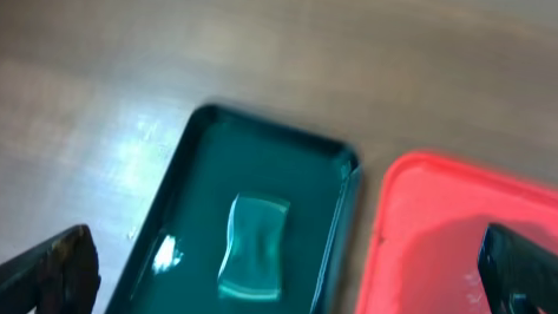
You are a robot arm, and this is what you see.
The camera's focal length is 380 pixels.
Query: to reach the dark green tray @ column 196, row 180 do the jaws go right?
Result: no
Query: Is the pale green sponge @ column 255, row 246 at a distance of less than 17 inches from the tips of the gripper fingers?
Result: yes
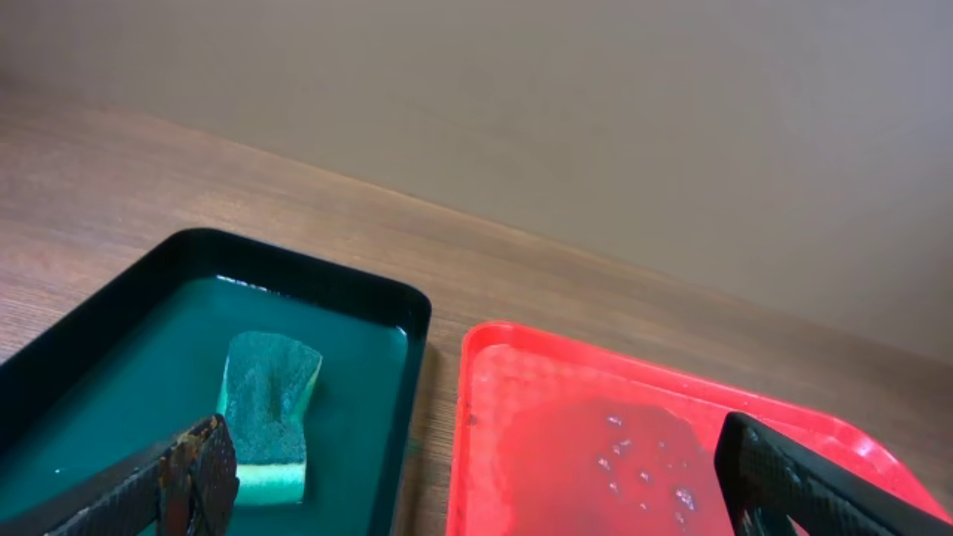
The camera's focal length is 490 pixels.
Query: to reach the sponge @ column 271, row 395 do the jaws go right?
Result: no
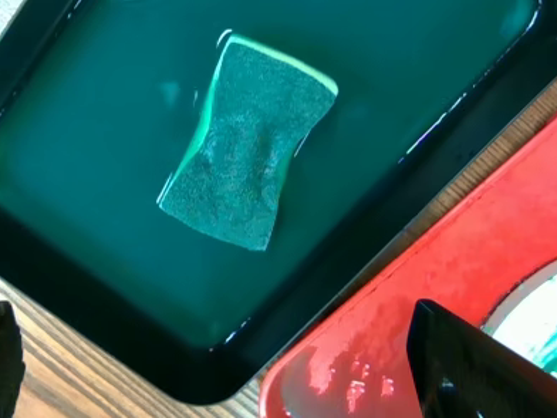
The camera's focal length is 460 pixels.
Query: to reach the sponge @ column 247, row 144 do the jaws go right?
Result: yes
